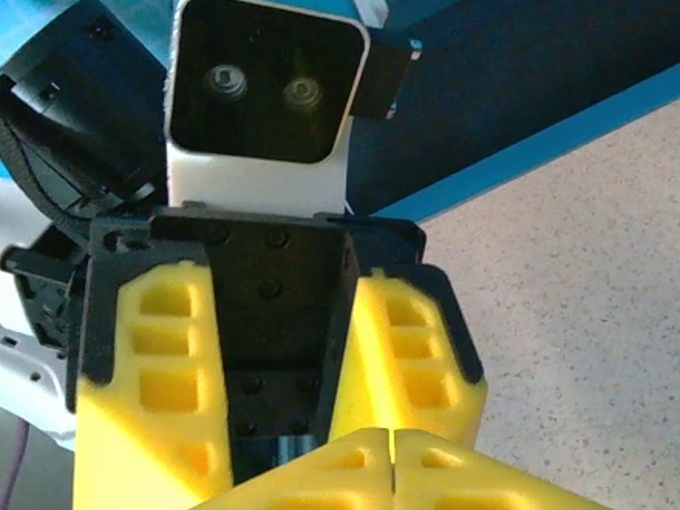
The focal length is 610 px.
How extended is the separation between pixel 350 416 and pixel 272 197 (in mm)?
63

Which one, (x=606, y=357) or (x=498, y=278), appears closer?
(x=606, y=357)

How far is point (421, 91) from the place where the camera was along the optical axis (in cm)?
63.5

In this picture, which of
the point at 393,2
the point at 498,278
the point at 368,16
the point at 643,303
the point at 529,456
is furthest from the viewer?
the point at 393,2

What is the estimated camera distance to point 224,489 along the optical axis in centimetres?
10.4

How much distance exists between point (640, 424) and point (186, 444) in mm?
341

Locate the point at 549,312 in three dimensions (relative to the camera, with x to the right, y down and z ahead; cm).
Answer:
(16.3, 4.5, 46.2)

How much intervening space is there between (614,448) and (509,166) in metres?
0.36

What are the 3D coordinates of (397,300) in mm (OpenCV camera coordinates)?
(14, 11, 149)

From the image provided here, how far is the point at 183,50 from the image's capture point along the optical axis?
13.5 centimetres

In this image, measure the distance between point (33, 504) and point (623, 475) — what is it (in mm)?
538

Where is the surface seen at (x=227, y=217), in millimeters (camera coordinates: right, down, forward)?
(-29, -10, 158)

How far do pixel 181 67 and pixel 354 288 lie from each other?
6.7 cm

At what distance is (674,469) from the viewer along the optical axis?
33.5cm

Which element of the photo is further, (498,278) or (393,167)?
(393,167)

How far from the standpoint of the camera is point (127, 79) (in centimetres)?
21.4

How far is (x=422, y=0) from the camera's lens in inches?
22.97

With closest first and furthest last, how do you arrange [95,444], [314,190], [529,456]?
[95,444], [314,190], [529,456]

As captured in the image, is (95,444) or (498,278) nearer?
(95,444)

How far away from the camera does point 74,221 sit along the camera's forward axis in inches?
9.44

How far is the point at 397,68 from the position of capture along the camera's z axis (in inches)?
5.78

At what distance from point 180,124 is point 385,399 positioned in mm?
81

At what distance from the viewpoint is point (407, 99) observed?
2.097 ft
